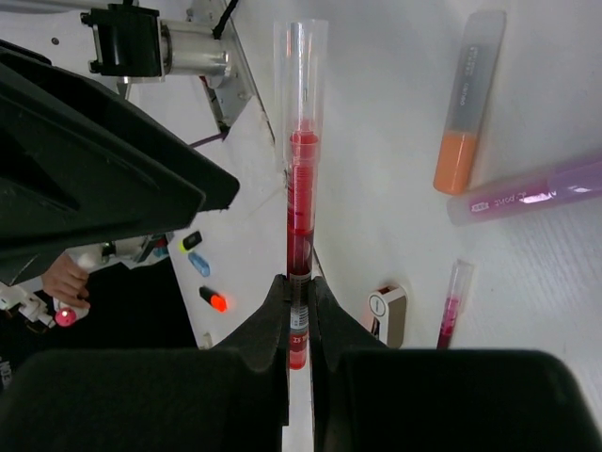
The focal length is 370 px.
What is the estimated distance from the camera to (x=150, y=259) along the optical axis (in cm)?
112.5

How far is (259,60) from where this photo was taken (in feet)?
1.486

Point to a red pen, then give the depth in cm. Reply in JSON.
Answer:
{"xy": [302, 187], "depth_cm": 12.0}

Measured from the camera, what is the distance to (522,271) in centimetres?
25.4

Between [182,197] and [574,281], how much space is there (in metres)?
0.240

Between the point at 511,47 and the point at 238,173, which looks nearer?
the point at 511,47

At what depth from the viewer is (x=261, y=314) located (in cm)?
10.2

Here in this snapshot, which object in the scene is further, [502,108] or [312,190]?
[502,108]

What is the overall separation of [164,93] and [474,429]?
32.40 inches

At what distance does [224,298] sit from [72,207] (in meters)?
0.624

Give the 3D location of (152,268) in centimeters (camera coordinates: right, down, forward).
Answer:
(-44.9, 11.1, 106.9)

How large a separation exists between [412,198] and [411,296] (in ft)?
0.300

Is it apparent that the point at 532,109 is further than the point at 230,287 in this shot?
No

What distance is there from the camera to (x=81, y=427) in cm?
3.0

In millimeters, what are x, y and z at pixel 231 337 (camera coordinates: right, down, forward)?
(-18, 25, 86)

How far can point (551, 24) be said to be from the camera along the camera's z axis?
210mm

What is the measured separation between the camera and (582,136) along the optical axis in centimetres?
21.0

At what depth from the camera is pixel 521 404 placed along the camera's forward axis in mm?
31
